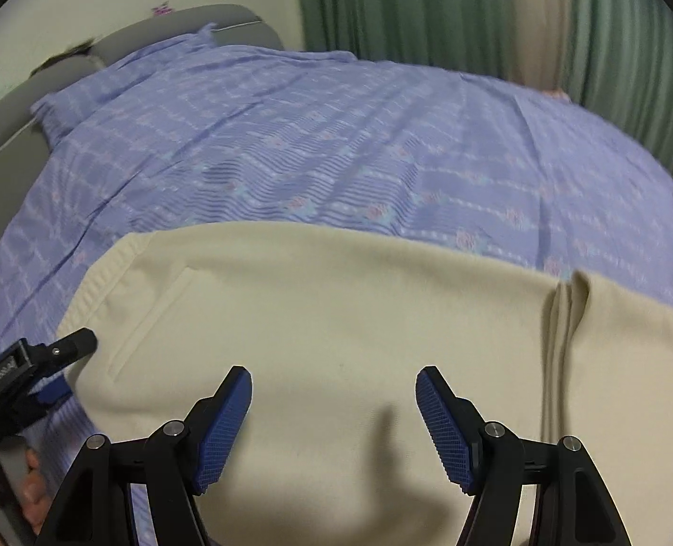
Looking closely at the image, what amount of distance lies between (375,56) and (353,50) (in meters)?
0.154

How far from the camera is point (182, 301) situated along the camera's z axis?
20.6 cm

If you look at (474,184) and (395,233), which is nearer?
(395,233)

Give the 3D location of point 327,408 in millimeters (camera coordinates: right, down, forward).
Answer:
(-5, 76, 151)

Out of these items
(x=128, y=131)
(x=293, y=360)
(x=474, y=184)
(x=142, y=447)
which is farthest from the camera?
(x=128, y=131)

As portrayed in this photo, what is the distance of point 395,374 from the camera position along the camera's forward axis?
0.161 m

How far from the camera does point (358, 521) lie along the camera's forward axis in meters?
0.107

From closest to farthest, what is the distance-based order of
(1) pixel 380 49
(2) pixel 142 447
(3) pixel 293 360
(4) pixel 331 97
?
(2) pixel 142 447 < (3) pixel 293 360 < (4) pixel 331 97 < (1) pixel 380 49

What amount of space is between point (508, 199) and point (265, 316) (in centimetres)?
25.8

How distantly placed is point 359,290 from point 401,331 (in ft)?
0.138

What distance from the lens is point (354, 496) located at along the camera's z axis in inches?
4.59

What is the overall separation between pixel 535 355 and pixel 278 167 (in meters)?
0.315

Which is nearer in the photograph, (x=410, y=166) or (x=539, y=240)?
(x=539, y=240)

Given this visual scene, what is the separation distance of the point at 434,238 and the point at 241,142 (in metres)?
0.321

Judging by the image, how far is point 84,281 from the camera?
191 mm

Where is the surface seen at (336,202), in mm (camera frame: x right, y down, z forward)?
(0, -67, 269)

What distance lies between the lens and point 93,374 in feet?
0.509

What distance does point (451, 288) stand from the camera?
19.4 centimetres

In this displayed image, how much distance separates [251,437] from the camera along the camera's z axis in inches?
5.57

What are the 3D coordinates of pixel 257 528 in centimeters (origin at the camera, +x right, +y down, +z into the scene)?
(-4.1, 13.3, 10.5)

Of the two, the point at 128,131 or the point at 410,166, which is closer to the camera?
the point at 410,166

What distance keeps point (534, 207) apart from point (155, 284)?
364mm

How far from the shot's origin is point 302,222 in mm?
259
